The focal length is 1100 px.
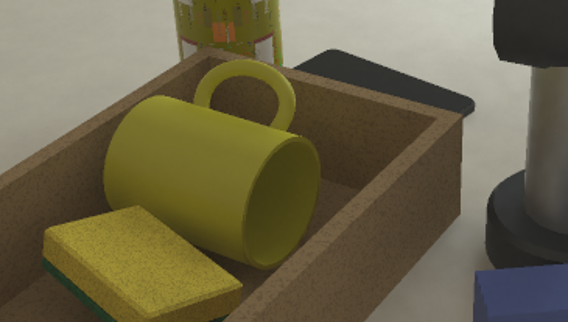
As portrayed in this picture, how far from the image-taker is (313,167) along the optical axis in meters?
0.68

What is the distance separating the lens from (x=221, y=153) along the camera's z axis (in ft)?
2.10

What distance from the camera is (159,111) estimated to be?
677 millimetres

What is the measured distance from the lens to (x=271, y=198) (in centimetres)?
70.6

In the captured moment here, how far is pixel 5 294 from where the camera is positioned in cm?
65.8

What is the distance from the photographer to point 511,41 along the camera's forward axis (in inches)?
22.70
